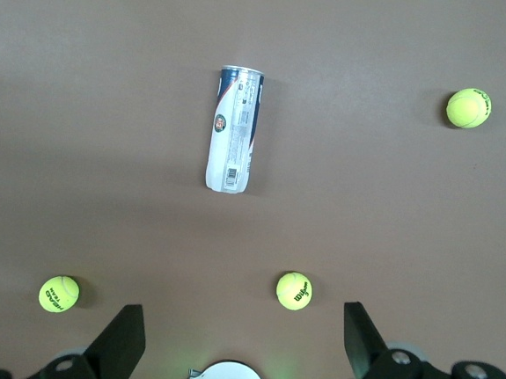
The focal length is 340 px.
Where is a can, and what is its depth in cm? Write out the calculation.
Pixel: (240, 88)
Endpoints: (225, 191), (243, 67)
Span in the image = sqrt((243 - 225)**2 + (191 - 67)**2) = 125 px
Actual span ~ 20.7 cm
Distance = focal length * actual span / span in the image = 340 * 20.7 / 125 = 56.3 cm
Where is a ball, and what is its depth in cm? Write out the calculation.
Pixel: (469, 107)
Endpoints: (454, 94), (482, 122)
Span in the image = sqrt((482 - 454)**2 + (122 - 94)**2) = 40 px
Actual span ~ 6.6 cm
Distance = focal length * actual span / span in the image = 340 * 6.6 / 40 = 56.1 cm
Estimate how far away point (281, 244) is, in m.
0.674
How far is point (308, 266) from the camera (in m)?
0.682
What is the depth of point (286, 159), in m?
0.642
